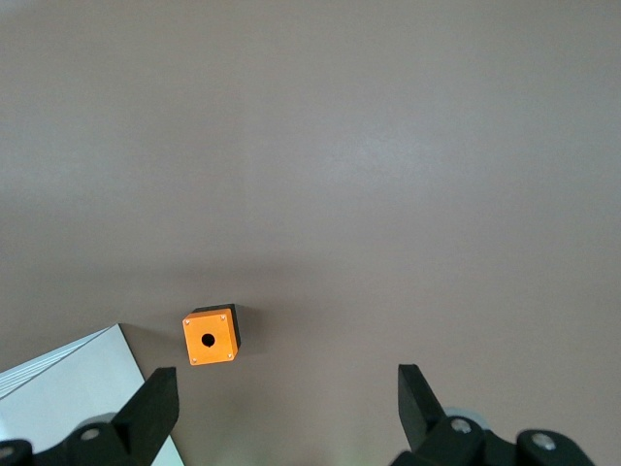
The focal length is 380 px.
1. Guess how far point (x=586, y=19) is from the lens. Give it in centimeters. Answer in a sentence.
Point (x=586, y=19) appears at a camera distance of 59.6 cm.
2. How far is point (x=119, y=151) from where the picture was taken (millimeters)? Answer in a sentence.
From the viewpoint of this photo, point (x=119, y=151) is 633 mm away.
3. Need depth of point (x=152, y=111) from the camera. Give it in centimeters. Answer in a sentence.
From the lens, point (x=152, y=111) is about 62.5 cm away.
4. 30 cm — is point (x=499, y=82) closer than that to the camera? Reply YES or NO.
NO.
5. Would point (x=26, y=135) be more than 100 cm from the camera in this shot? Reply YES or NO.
NO.
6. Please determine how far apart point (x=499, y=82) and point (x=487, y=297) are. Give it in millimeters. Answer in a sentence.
The segment joining point (x=499, y=82) and point (x=487, y=297) has a length of 360 mm.
